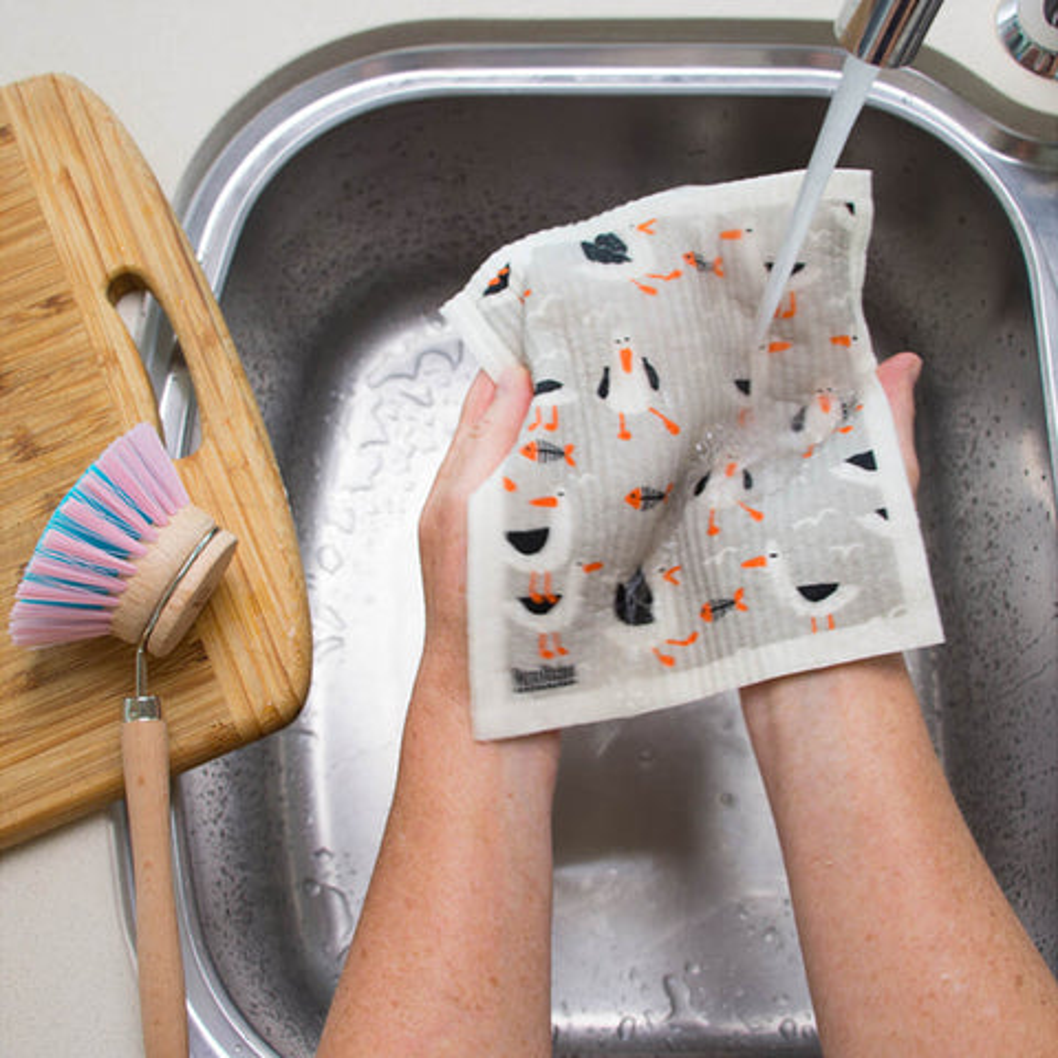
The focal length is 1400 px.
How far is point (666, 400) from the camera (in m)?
0.507
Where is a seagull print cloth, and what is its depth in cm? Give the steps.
Pixel: (686, 463)
Opposite edges: (638, 710), (743, 181)
Apparent span = sqrt((743 - 638)**2 + (710 - 181)**2) = 539 px
Actual span ~ 19.6 cm
Depth = focal length * actual span / apparent span = 1400 * 19.6 / 539 = 50.9 cm
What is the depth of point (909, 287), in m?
0.626
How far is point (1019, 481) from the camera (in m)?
0.584
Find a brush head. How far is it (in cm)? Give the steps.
Pixel: (120, 554)
Opposite edges: (47, 644), (179, 477)
Apparent span = sqrt((179 - 47)**2 + (644 - 477)**2) = 213 px
Actual span ~ 7.1 cm
Depth = focal length * actual span / apparent span = 1400 * 7.1 / 213 = 46.7 cm
